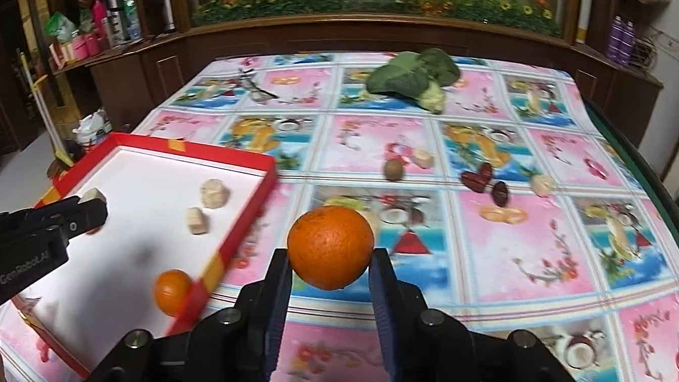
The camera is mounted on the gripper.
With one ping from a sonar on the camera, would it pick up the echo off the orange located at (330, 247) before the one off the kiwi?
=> yes
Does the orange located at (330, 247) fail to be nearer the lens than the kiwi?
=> no
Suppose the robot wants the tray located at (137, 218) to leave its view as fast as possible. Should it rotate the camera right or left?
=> right
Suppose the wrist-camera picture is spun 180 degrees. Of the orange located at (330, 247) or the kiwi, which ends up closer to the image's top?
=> the orange
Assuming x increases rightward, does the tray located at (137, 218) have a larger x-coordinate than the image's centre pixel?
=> no
